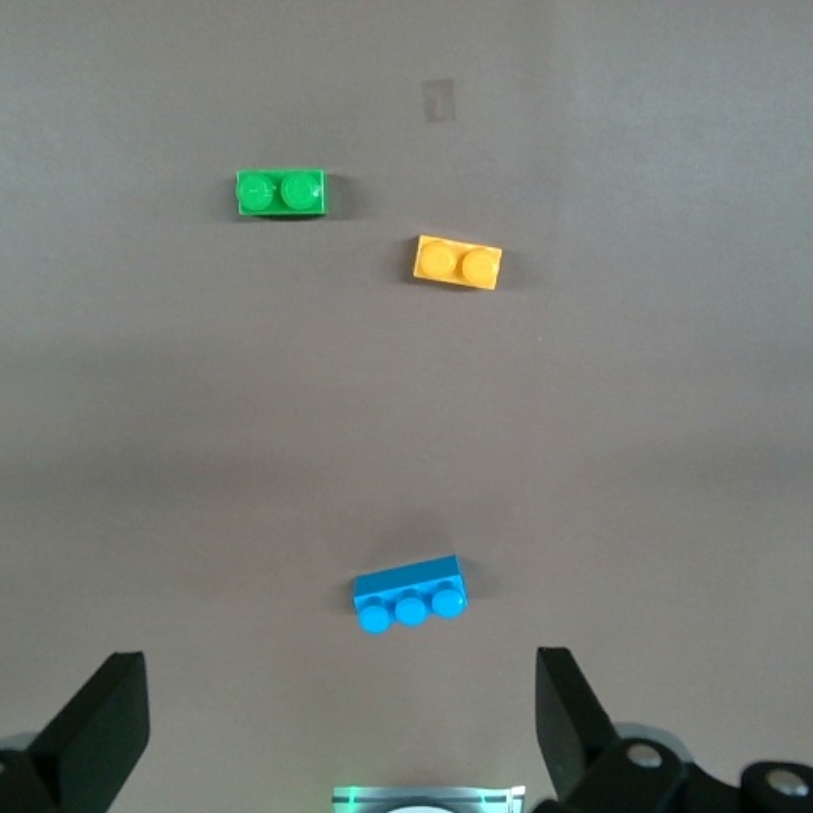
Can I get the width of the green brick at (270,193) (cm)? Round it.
Best guess: 3 cm.

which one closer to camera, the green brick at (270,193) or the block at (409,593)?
Should be the green brick.

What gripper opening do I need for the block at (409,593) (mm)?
Approximately 53 mm.

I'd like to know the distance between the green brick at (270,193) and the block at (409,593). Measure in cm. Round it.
My estimate is 34 cm.

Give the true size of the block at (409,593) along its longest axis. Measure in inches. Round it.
4 in, roughly.

